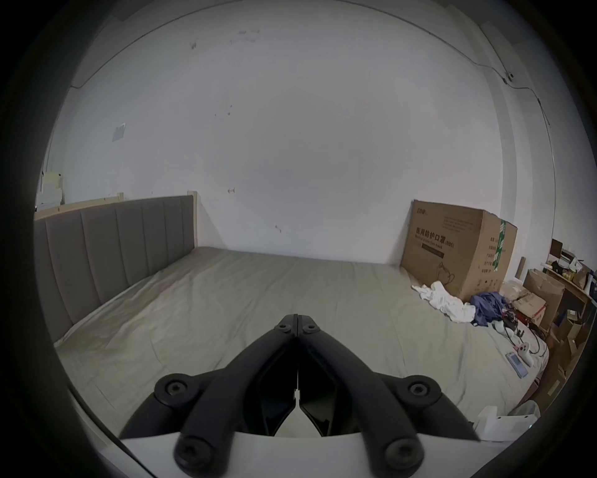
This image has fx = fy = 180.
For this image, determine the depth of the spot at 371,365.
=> About 14.2 inches from the camera.
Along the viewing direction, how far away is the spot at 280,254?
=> The spot at 280,254 sits about 46.4 inches away.
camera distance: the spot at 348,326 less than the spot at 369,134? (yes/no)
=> Yes
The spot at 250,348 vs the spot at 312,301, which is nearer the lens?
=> The spot at 250,348 is in front.
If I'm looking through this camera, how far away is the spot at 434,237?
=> 33.1 inches, roughly.
